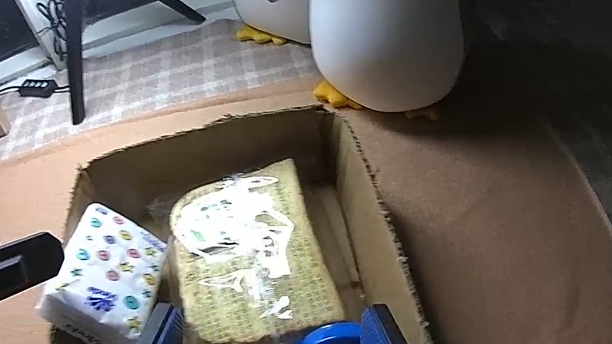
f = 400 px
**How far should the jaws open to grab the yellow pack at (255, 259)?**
about 7.8 cm

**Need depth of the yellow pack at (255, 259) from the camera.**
about 21.1 cm

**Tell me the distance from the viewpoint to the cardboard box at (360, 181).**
about 21.3 cm

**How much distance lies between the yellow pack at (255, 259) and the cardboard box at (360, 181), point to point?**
about 7.0 cm

